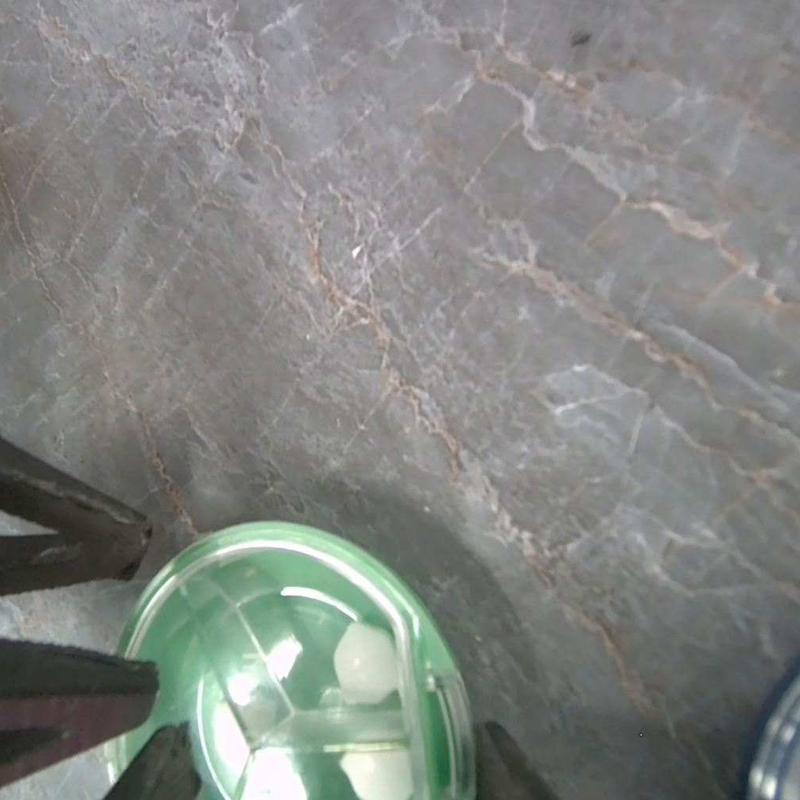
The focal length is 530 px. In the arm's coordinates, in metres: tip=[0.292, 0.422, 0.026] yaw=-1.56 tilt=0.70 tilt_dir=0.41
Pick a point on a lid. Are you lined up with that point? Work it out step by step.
Lid: at (308, 674)
Going straight down, the gripper lands at: (346, 733)
Gap right in the image ≈ -0.008 m
Gap up in the image ≈ 0.009 m
Image right, in the arm's axes = (cos(yaw), sin(yaw)) = (cos(-1.56), sin(-1.56)) = (0.011, -1.000)
Image up, in the arm's axes = (-sin(yaw), cos(yaw)) = (1.000, 0.011)
Move = gap right · image right + gap up · image up = -0.008 · (0.011, -1.000) + 0.009 · (1.000, 0.011) = (0.009, 0.008) m
Goal = tip + move = (0.292, 0.422) + (0.009, 0.008) = (0.301, 0.430) m
Length of the move = √(0.009² + 0.008²) = 0.012 m
Lined up (within 0.02 m)? 0.012 < 0.02, so yes
